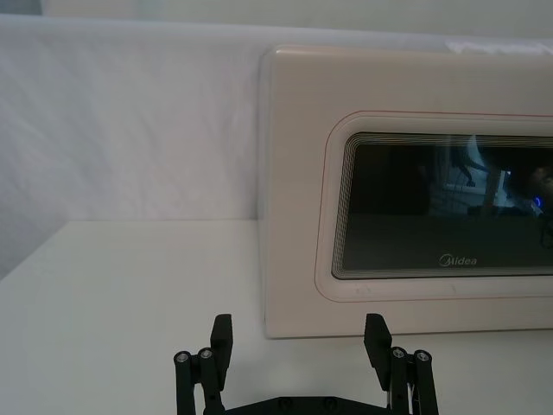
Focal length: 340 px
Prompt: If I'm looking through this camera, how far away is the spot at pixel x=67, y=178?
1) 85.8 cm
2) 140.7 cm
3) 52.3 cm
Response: 3) 52.3 cm

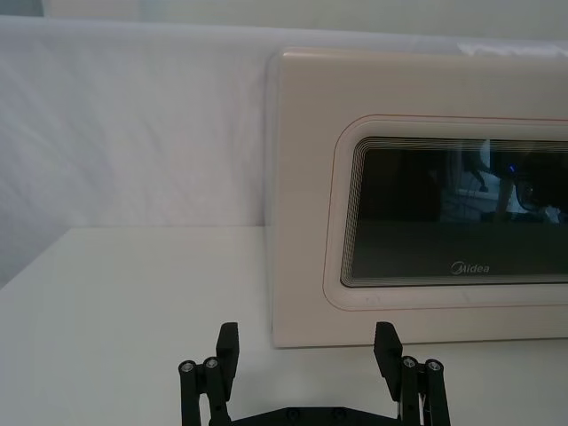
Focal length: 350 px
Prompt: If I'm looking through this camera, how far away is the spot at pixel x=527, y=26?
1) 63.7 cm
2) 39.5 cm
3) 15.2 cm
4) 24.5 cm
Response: 1) 63.7 cm

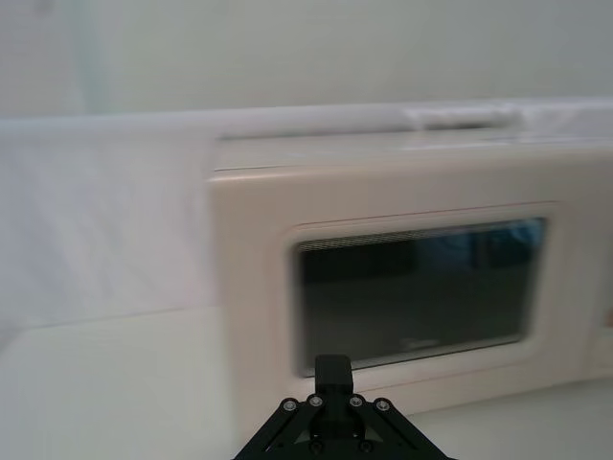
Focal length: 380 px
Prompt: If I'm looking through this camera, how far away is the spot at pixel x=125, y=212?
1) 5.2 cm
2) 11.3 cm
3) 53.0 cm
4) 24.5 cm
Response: 3) 53.0 cm

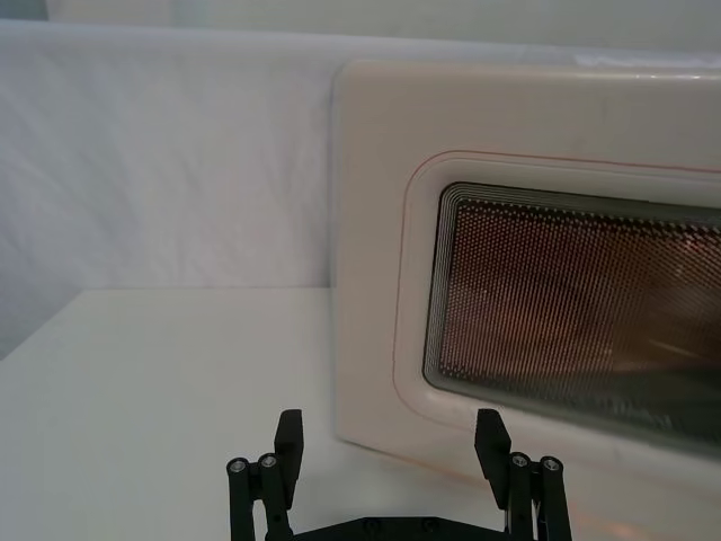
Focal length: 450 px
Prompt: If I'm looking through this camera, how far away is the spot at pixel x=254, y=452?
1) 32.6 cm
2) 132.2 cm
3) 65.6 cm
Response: 1) 32.6 cm

